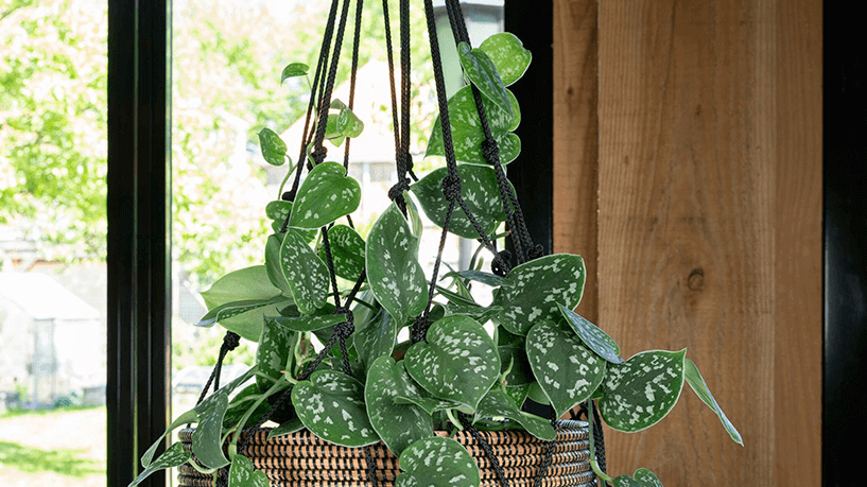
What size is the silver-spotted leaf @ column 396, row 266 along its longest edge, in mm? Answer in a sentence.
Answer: I'd guess 76 mm.
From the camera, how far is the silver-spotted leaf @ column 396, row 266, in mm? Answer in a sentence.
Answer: It's about 806 mm away.
